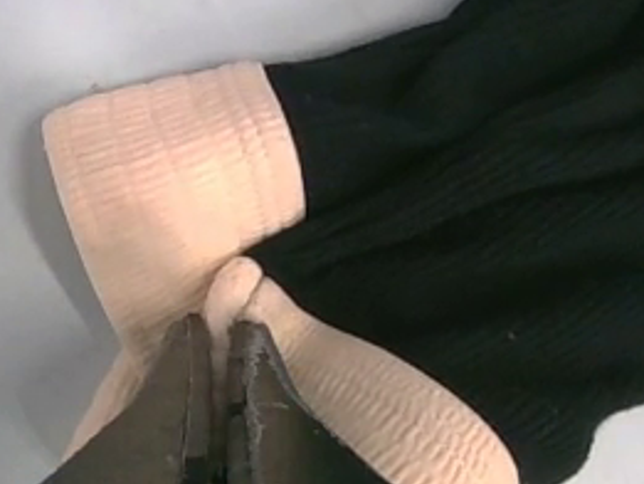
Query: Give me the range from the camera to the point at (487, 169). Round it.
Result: ~15 centimetres
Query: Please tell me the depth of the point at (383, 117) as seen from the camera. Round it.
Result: ~15 centimetres
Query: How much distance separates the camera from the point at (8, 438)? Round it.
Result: ~15 centimetres
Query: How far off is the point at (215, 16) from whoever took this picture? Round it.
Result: ~16 centimetres
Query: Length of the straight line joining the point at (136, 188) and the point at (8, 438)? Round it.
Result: ~5 centimetres
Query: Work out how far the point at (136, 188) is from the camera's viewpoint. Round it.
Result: ~14 centimetres
